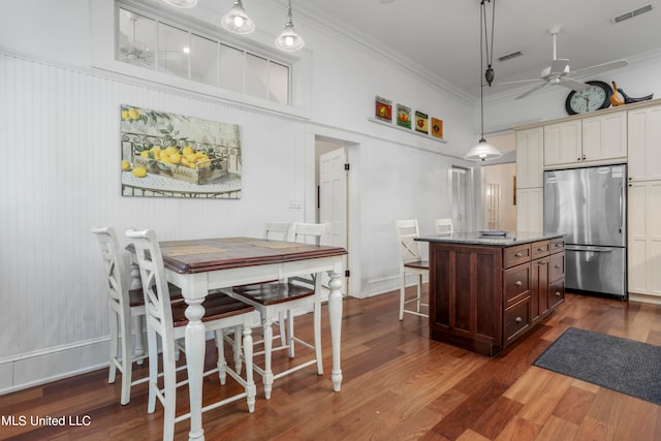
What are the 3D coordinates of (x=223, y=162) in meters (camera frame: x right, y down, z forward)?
(-0.96, -0.52, 2.90)

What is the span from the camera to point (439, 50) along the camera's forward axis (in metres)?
4.43

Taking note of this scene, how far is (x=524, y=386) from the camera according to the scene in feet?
6.68

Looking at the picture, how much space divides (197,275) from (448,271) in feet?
6.63

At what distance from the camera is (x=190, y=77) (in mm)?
2830

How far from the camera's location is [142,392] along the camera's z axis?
199 centimetres

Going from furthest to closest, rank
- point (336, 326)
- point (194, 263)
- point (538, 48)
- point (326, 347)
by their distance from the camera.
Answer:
point (538, 48), point (326, 347), point (336, 326), point (194, 263)

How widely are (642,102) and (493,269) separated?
339cm

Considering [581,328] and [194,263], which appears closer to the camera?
[194,263]

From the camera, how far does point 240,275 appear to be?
1.57m

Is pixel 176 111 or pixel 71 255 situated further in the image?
pixel 176 111

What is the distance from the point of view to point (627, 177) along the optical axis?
3.99m

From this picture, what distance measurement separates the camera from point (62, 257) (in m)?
2.19

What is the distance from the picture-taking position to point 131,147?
242 cm

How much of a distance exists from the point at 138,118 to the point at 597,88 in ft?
19.7

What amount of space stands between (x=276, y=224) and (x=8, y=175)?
1736mm

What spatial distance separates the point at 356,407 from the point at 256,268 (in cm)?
99

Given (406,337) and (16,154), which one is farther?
(406,337)

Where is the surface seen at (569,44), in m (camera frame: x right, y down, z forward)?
(3.17, -2.33, 4.28)

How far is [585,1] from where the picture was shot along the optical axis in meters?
3.38

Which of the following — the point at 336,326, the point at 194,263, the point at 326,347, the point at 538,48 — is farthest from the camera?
the point at 538,48

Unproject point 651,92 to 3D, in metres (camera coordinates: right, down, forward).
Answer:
(4.44, -1.77, 4.47)

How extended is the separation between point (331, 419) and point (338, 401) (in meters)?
0.18
